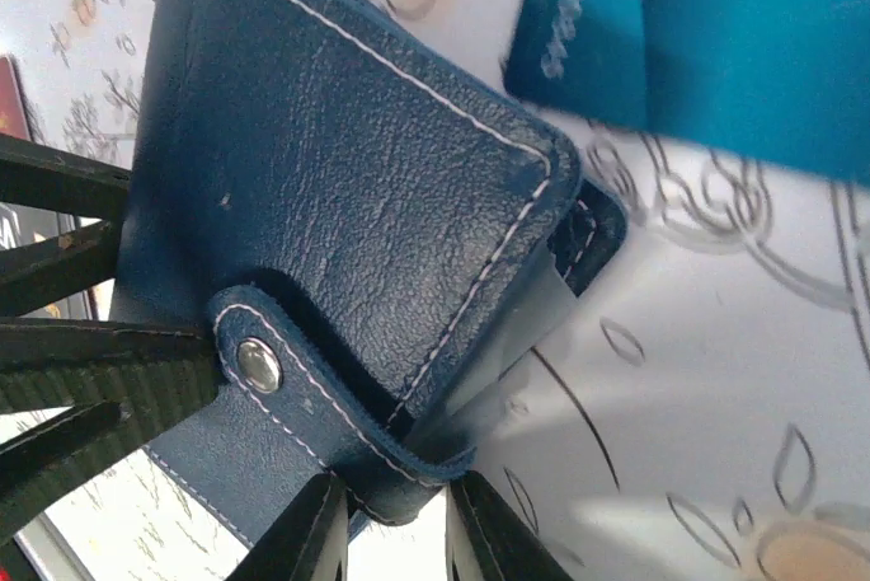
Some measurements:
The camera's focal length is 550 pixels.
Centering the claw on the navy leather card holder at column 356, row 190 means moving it 0.3 inches to the left and 2.2 inches up.
